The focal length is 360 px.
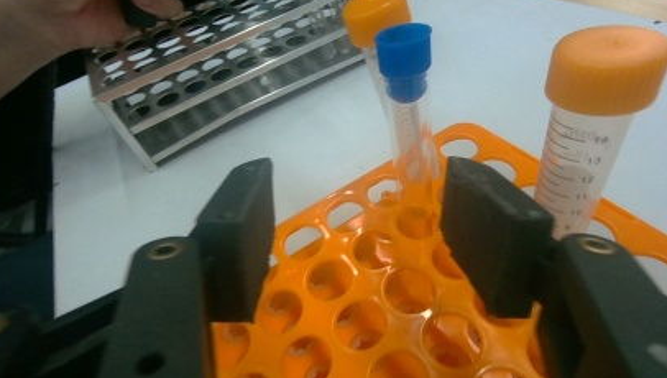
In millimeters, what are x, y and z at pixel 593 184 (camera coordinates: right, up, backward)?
(67, 1, -92)

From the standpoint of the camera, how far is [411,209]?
158 mm

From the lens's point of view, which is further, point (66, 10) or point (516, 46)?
point (516, 46)

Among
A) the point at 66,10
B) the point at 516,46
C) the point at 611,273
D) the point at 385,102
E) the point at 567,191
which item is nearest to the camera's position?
the point at 611,273

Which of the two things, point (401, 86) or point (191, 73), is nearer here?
point (401, 86)

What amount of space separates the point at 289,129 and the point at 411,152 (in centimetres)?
16.0

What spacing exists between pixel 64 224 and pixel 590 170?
32.5 cm

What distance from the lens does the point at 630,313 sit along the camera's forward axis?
0.055 meters

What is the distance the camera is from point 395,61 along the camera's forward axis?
102 millimetres

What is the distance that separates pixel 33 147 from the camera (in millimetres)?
1189

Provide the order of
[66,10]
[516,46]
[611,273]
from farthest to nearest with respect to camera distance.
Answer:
1. [516,46]
2. [66,10]
3. [611,273]

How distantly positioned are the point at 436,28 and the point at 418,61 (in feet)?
0.983

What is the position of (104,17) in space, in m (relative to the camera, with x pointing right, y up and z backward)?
(-0.175, 0.131, -0.269)

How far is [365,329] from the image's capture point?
13.0 centimetres

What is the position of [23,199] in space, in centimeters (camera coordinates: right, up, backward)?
(-112.6, -3.9, -128.2)

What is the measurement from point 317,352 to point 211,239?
7.4 cm

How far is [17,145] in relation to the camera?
116.7cm

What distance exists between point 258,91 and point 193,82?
53mm

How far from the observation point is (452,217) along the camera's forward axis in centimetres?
9.9

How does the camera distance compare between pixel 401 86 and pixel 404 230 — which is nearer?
pixel 401 86

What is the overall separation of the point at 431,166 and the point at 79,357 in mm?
141

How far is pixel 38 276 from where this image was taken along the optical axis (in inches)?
11.36

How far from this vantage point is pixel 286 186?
251 millimetres
